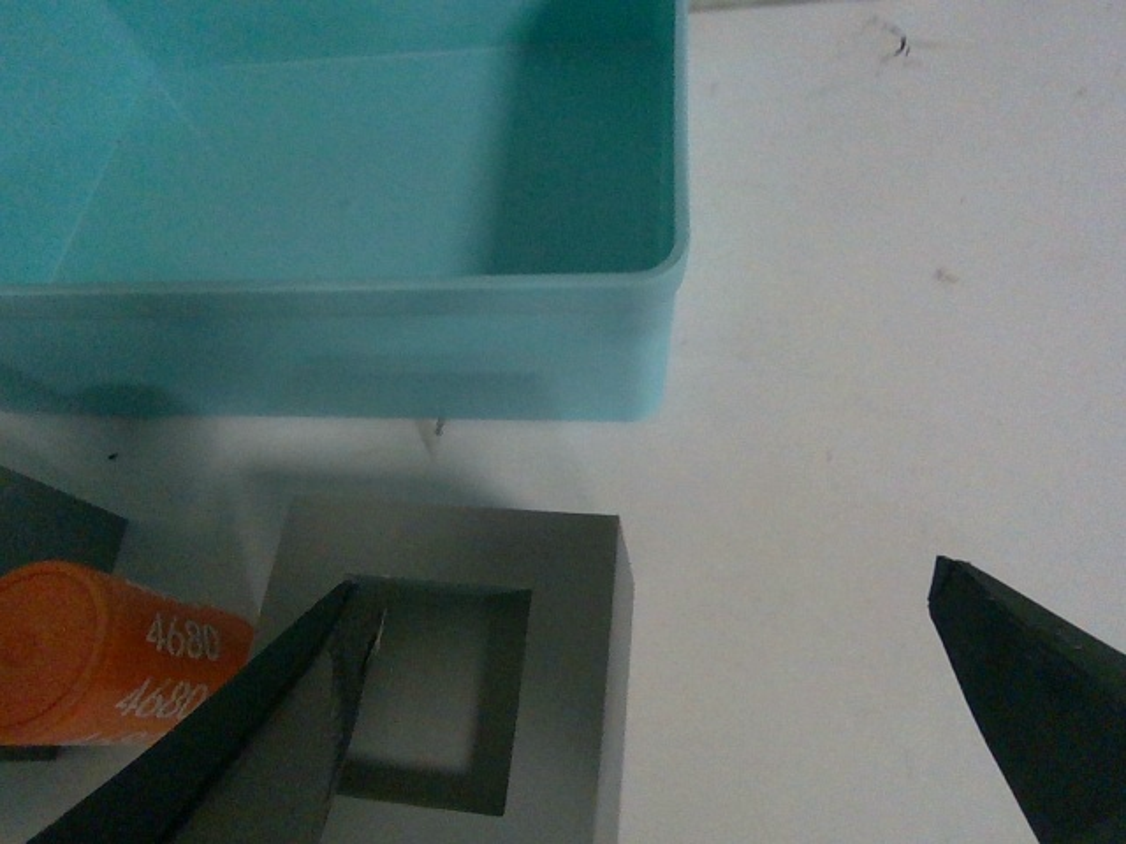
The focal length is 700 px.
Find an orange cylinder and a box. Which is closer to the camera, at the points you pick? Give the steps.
Orange cylinder: at (108, 660), depth ≈ 18.1 cm
Box: at (278, 206), depth ≈ 35.2 cm
Depths: 18.1 < 35.2
Closer: orange cylinder
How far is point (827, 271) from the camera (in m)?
0.294
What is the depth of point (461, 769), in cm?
16.4
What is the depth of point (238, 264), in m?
0.340
